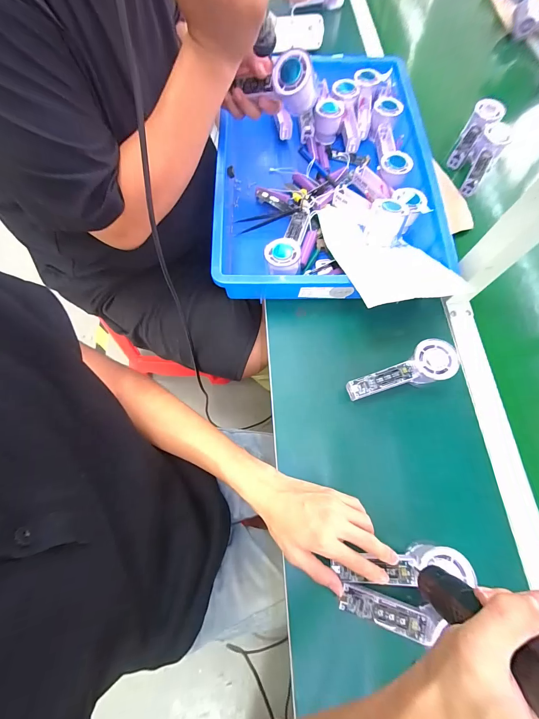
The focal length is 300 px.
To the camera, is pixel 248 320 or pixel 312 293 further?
pixel 248 320

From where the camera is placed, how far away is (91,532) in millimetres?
234

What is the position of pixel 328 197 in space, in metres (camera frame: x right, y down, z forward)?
(0.108, -0.297, 0.556)

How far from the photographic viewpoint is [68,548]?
201 millimetres

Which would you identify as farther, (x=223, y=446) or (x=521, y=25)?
(x=521, y=25)

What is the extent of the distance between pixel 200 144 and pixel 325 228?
0.256 metres

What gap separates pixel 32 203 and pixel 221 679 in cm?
130.3

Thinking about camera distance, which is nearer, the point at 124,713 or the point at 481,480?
the point at 481,480

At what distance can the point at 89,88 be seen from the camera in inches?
13.59

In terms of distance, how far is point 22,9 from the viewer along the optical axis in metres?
0.277

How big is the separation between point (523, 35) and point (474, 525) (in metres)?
1.277

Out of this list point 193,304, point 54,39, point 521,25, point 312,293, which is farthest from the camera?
point 521,25

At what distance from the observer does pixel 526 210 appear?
354mm

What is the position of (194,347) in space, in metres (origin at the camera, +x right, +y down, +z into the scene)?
(-0.134, -0.021, 0.541)

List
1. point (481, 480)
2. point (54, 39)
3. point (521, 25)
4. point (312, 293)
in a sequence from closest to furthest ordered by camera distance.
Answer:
point (54, 39), point (481, 480), point (312, 293), point (521, 25)

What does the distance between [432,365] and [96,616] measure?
1.475 feet

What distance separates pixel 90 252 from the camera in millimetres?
528

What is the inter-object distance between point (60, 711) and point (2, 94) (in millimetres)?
516

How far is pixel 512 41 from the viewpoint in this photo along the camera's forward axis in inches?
33.46

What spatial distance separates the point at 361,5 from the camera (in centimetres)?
116.4

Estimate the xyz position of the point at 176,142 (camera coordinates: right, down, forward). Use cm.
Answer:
(-12.6, -29.4, 41.0)

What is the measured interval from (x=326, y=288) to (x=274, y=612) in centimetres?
52.3

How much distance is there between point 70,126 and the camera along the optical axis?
1.096ft
